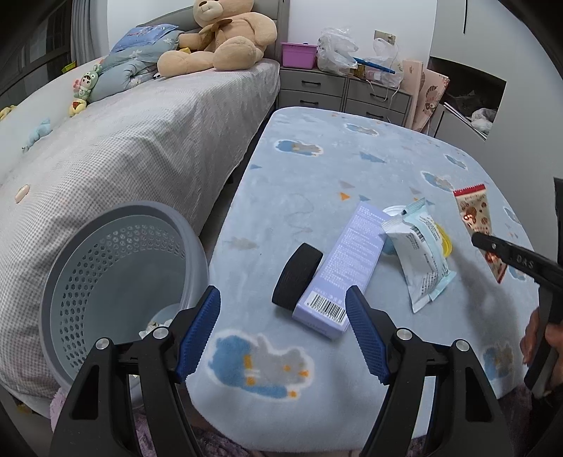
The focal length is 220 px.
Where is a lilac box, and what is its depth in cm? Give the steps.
Location: (347, 260)
Edges: (326, 258), (369, 281)
Apparent span = sqrt((369 - 326)^2 + (281 - 258)^2) = 49 px
Actual span: about 4.3 cm
Distance = focal length * actual span / apparent span = 220 * 4.3 / 49 = 19.3 cm
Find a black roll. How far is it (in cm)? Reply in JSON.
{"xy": [297, 276], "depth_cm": 16.3}
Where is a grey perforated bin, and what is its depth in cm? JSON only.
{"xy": [116, 274], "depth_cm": 29.3}
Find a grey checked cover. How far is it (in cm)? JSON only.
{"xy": [123, 148], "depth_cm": 30.1}
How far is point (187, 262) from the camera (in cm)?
18.7
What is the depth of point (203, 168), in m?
0.59
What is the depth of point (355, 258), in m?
0.19
